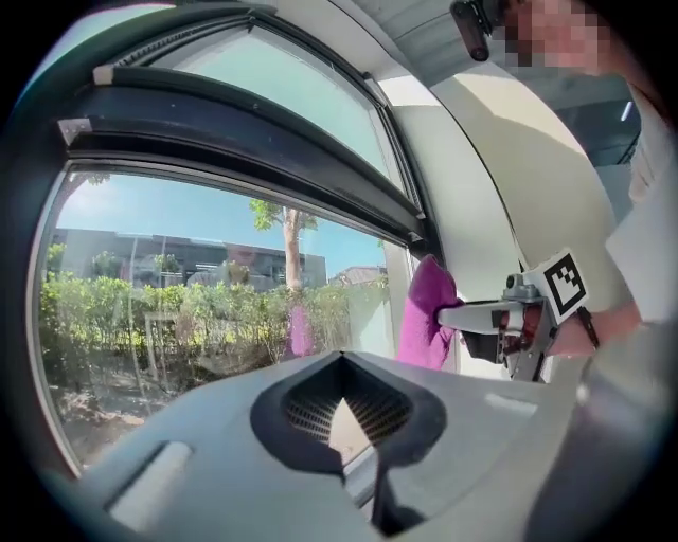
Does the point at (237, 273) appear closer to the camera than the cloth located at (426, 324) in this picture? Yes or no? No.
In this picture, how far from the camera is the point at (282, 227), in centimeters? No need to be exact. 30 centimeters.
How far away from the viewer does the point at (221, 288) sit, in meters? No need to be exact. 0.22 meters.
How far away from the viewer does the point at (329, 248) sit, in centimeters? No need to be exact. 38 centimeters.
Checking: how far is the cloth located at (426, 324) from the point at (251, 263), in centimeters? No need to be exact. 29 centimeters.
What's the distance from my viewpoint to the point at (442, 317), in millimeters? 171 millimeters.
